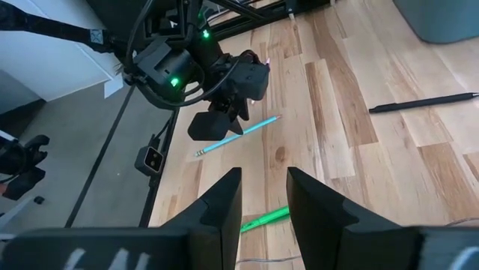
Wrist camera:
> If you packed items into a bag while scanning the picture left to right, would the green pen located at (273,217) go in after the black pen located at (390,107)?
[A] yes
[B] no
[B]
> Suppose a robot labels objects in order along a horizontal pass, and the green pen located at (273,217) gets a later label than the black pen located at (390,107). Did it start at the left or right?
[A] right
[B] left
[A]
